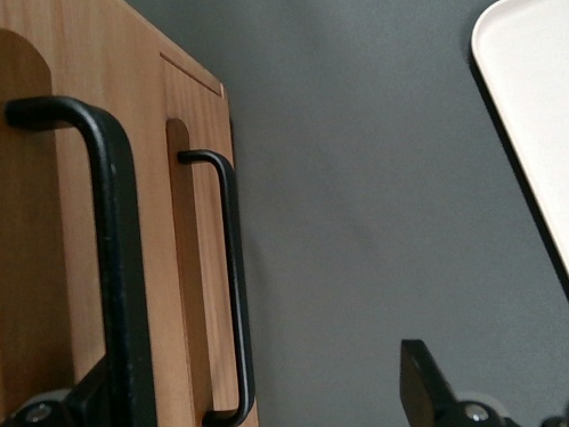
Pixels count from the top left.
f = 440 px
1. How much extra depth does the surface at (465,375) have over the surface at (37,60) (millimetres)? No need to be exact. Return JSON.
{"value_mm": 207}
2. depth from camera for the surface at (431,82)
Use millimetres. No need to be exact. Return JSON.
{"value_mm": 358}
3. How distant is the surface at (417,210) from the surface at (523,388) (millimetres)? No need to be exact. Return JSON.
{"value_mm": 165}
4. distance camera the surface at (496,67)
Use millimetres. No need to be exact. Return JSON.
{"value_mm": 346}
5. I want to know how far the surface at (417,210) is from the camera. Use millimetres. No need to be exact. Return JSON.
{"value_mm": 363}
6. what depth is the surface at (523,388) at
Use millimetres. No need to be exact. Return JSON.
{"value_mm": 349}
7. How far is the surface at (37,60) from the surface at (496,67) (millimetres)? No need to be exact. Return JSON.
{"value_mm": 330}
